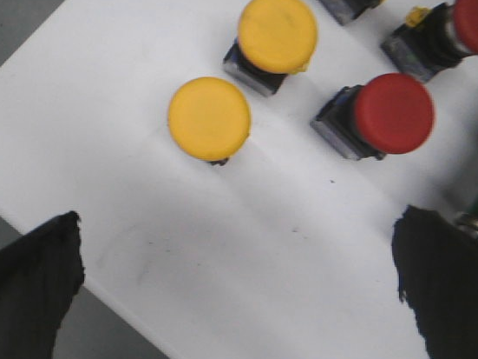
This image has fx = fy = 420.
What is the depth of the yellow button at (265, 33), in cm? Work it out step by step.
True size ≈ 3.7 cm
Opposite edges: (238, 33), (317, 33)
Size in the image = 317 − 238 = 79 px
Depth = focal length × true size / size in the image = 420 × 3.7 / 79 = 19.7 cm
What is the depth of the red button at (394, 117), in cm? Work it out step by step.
True size ≈ 3.8 cm
Opposite edges: (394, 73), (394, 153)
Size in the image = 153 − 73 = 80 px
Depth = focal length × true size / size in the image = 420 × 3.8 / 80 = 19.9 cm
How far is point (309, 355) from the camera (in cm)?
26.0
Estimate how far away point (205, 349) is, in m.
0.255
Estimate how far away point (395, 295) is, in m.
0.267
